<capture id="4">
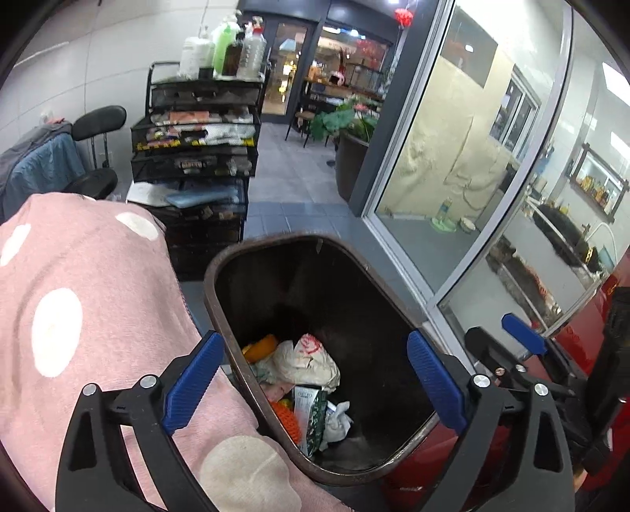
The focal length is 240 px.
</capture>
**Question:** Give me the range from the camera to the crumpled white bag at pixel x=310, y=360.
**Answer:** 425 millimetres.

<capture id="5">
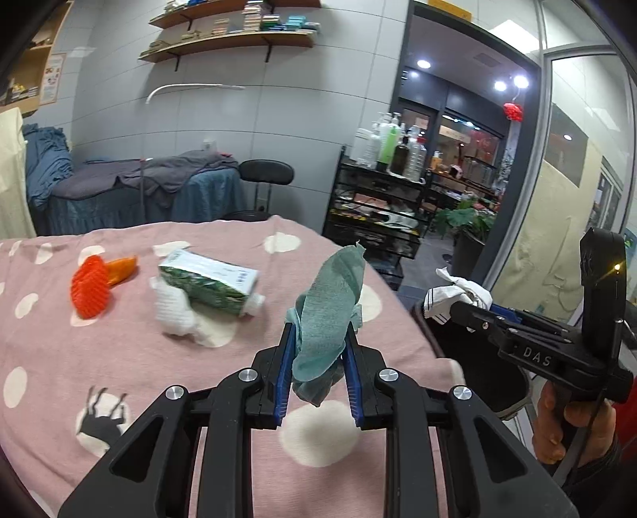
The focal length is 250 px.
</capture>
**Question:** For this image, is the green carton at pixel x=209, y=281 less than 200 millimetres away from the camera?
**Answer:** Nope.

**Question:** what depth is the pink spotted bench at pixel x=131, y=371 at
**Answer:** 177 millimetres.

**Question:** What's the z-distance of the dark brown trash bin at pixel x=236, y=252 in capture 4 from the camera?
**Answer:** 286 millimetres.

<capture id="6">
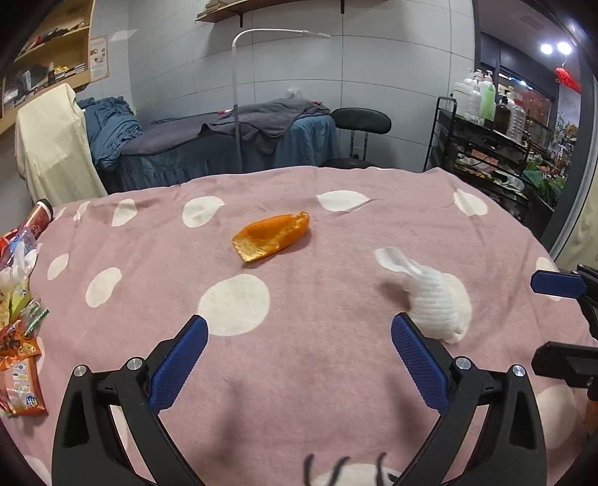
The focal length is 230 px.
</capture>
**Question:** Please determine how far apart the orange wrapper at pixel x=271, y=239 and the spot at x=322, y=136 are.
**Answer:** 876 millimetres.

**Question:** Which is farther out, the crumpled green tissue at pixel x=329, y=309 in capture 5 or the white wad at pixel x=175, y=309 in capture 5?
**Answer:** The white wad.

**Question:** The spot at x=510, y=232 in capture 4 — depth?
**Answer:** 771 millimetres.

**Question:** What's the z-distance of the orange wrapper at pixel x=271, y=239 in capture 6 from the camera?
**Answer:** 229 millimetres.

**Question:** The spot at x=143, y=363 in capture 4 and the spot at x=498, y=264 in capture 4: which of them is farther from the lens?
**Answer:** The spot at x=498, y=264 in capture 4.

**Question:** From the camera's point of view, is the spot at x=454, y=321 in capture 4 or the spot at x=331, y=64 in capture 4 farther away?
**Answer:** The spot at x=331, y=64 in capture 4.

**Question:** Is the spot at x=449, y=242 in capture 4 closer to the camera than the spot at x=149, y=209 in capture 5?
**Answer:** Nope.

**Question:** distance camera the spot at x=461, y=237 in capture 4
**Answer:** 1849 millimetres.

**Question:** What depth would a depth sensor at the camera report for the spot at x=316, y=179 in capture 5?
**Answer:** 1350 millimetres.

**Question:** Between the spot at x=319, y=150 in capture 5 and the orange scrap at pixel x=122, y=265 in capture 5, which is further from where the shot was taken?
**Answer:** The spot at x=319, y=150 in capture 5.

